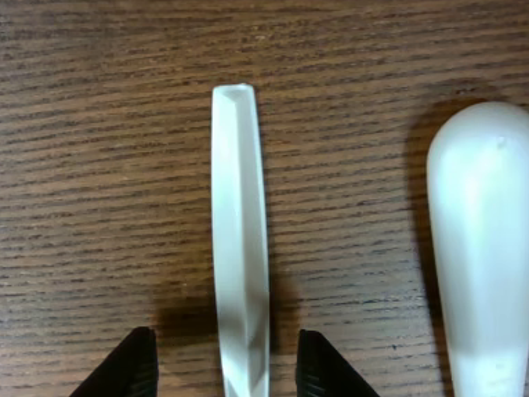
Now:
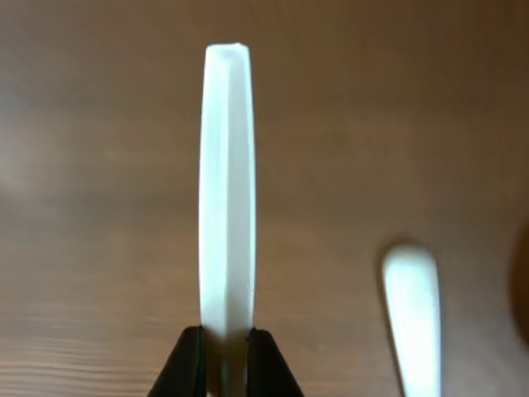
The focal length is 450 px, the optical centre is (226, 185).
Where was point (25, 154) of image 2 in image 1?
out of view
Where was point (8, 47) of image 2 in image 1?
out of view
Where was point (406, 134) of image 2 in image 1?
out of view
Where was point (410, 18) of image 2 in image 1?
out of view
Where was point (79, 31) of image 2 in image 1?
out of view
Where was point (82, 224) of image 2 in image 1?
out of view
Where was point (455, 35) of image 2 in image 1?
out of view
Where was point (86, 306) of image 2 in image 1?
out of view
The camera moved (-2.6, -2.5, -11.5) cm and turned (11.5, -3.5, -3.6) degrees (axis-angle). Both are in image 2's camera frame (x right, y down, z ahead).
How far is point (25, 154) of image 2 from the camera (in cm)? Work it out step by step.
In image 1: out of view, so can't triangulate
Depth by eye ≈ 20.3 cm
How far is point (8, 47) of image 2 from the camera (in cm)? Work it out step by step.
In image 1: out of view, so can't triangulate
Depth by eye ≈ 20.0 cm
